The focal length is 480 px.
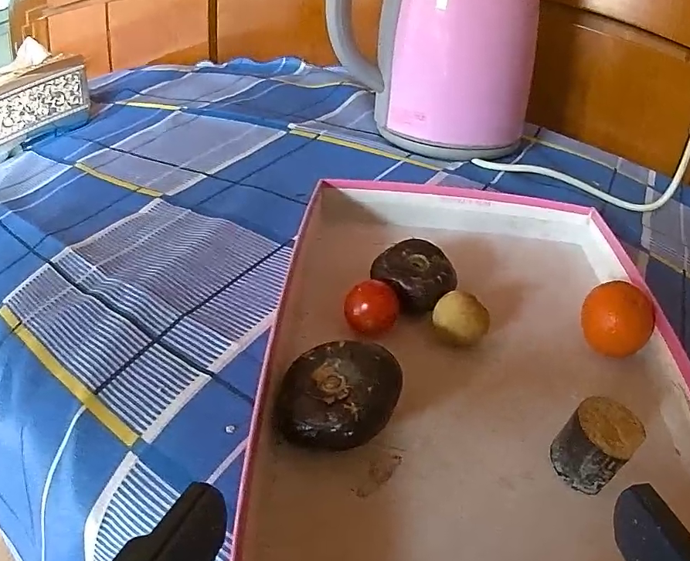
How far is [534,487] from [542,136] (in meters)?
0.424

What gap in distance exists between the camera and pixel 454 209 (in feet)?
0.990

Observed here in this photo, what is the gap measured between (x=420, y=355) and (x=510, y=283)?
8.3 cm

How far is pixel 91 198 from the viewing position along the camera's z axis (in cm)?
36.9

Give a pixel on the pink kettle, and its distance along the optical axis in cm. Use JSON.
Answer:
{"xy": [450, 25], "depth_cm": 34.7}

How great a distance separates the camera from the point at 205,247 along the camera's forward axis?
0.976 feet

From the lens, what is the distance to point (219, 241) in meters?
0.303

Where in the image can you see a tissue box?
(26, 107)

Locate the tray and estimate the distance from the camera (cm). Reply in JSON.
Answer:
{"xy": [255, 466], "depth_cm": 14.9}

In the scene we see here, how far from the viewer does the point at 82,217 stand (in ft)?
1.115

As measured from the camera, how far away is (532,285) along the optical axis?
10.43 inches

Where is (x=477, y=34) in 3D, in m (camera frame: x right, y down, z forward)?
(0.100, -0.209, 0.348)

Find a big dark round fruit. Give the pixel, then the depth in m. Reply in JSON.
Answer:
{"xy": [339, 394], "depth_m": 0.168}

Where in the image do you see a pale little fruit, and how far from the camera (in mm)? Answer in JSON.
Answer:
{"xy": [459, 317], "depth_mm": 211}

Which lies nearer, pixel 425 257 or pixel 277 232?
pixel 425 257

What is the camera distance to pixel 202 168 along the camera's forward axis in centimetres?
40.2

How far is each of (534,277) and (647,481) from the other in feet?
0.468

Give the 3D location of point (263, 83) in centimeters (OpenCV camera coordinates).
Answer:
(-12.0, -27.6, 62.2)

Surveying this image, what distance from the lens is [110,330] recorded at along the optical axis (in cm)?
23.3

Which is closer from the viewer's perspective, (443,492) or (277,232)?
(443,492)

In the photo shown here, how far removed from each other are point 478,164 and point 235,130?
0.250 metres
